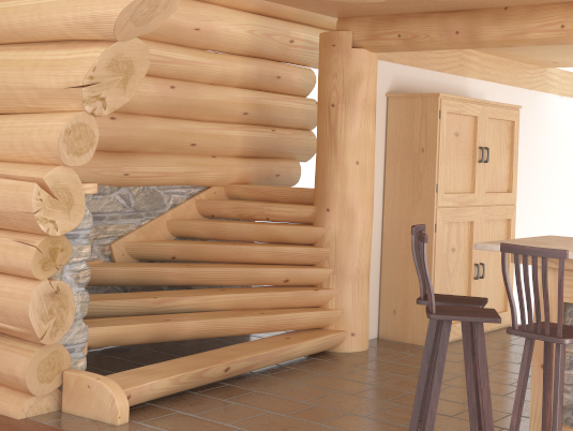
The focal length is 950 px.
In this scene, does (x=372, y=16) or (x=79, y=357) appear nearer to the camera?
(x=79, y=357)

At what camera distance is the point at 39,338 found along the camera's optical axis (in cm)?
612

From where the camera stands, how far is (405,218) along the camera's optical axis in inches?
363

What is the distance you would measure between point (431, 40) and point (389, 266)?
2370mm

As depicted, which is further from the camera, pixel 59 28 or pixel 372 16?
pixel 372 16

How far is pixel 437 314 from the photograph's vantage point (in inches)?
221

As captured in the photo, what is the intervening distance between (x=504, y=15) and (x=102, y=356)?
438 centimetres

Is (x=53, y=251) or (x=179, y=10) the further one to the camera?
(x=179, y=10)

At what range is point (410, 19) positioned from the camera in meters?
8.18

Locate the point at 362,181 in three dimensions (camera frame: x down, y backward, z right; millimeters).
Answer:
(-311, -8709, 697)

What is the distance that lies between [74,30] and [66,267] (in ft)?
5.27

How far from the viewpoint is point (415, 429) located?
6223mm

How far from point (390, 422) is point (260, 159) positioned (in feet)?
13.2

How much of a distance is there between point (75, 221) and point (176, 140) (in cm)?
254

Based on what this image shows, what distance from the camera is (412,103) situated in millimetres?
9128

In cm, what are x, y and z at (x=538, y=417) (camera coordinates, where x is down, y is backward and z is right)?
(121, -580, 151)

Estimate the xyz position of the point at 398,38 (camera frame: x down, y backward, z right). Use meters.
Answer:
(-1.56, -8.27, 0.99)

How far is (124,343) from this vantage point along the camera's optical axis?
7.08 m

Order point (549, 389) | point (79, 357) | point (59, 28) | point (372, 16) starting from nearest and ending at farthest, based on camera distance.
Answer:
1. point (549, 389)
2. point (59, 28)
3. point (79, 357)
4. point (372, 16)

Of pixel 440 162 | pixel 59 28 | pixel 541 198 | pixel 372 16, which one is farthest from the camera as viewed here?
pixel 541 198

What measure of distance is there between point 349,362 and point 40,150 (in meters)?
3.42

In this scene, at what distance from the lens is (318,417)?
6.49m

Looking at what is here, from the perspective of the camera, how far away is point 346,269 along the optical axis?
8.70 m
